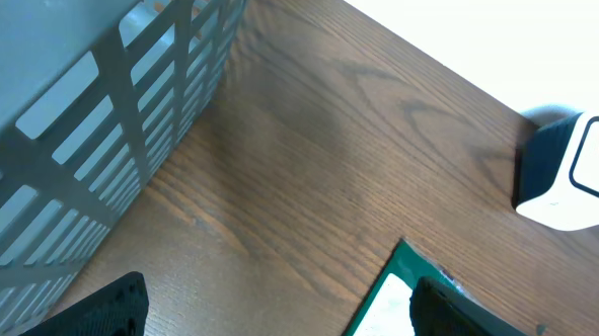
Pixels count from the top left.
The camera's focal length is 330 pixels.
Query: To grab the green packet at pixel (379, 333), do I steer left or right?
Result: right
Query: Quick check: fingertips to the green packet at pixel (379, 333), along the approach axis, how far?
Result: 15.2 centimeters
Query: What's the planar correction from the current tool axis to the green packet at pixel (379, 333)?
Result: right by 10.1 centimeters; down by 20.7 centimeters
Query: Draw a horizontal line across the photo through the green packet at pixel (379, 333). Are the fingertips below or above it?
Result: above
